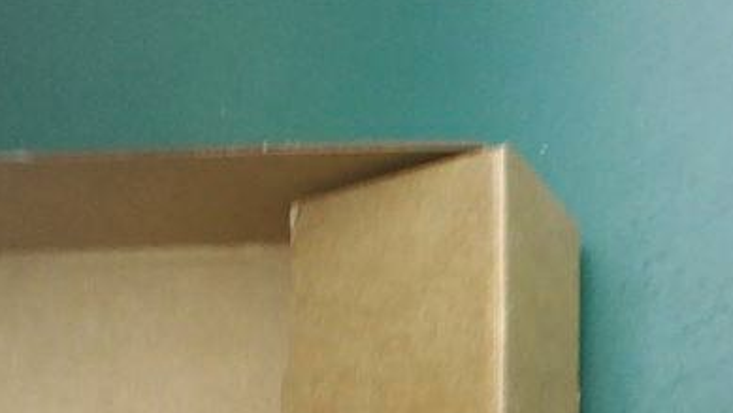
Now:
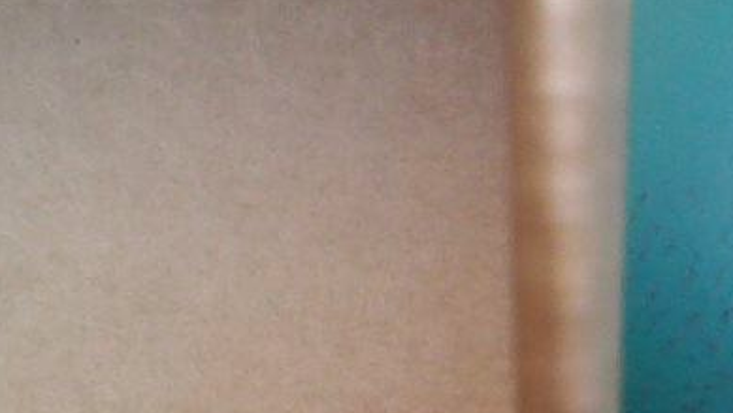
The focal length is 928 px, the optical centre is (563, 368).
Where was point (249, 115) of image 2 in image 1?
out of view
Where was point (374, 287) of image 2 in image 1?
out of view
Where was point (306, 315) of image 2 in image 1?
out of view
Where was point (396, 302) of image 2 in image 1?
out of view
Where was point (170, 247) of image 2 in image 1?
out of view
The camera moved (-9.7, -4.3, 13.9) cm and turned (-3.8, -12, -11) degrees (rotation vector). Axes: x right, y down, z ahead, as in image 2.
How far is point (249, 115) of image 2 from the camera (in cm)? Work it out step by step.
Same point in image 1: out of view, so can't triangulate
Depth by eye ≈ 12.4 cm
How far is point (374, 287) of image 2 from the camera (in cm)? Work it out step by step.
Same point in image 1: out of view, so can't triangulate
Depth by eye ≈ 12.8 cm
